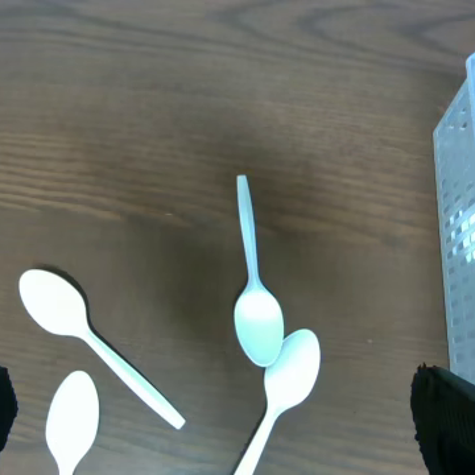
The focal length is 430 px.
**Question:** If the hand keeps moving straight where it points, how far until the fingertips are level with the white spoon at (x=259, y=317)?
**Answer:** Roughly 19.7 cm.

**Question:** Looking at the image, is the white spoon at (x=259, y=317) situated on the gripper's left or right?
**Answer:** For the white spoon at (x=259, y=317), it's right.

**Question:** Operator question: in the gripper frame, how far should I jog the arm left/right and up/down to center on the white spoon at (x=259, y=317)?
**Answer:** You'd move 3.9 cm to the right and 12.6 cm down.

